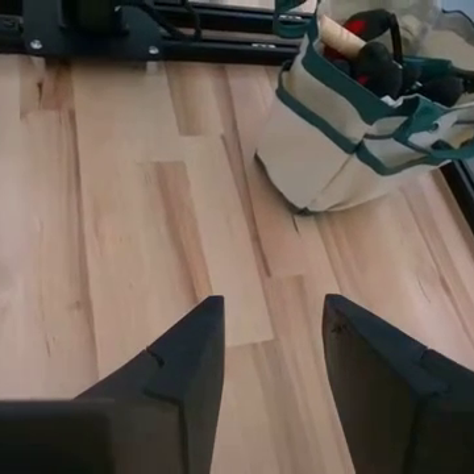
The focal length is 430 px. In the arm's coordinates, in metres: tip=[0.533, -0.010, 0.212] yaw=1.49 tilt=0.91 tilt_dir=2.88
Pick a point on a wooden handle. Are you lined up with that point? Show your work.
Wooden handle: at (339, 38)
Spot straight below the gripper: (179, 423)
Offset right in the image ≈ 0.077 m
Offset up in the image ≈ 0.238 m
Image right, in the arm's axes = (cos(yaw), sin(yaw)) = (cos(1.49), sin(1.49)) = (0.081, 0.997)
Image up, in the arm's axes = (-sin(yaw), cos(yaw)) = (-0.997, 0.081)
Move = offset right * image right + offset up * image up = 0.077 * (0.081, 0.997) + 0.238 * (-0.997, 0.081) = (-0.231, 0.096) m
New position = tip + move = (0.533, -0.010) + (-0.231, 0.096) = (0.302, 0.086) m
Distance to move = sqrt((-0.231)^2 + 0.096^2) = 0.250 m
Lined up (within 0.02 m)? 0.250 >= 0.02, so no
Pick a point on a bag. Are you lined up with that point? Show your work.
Bag: at (348, 144)
Spot straight below the gripper: (179, 423)
Offset right in the image ≈ 0.091 m
Offset up in the image ≈ 0.170 m
Image right, in the arm's axes = (cos(yaw), sin(yaw)) = (cos(1.49), sin(1.49)) = (0.081, 0.997)
Image up, in the arm's axes = (-sin(yaw), cos(yaw)) = (-0.997, 0.081)
Move = offset right * image right + offset up * image up = 0.091 * (0.081, 0.997) + 0.170 * (-0.997, 0.081) = (-0.162, 0.104) m
New position = tip + move = (0.533, -0.010) + (-0.162, 0.104) = (0.371, 0.094) m
Distance to move = sqrt((-0.162)^2 + 0.104^2) = 0.193 m
Lined up (within 0.02 m)? 0.193 >= 0.02, so no
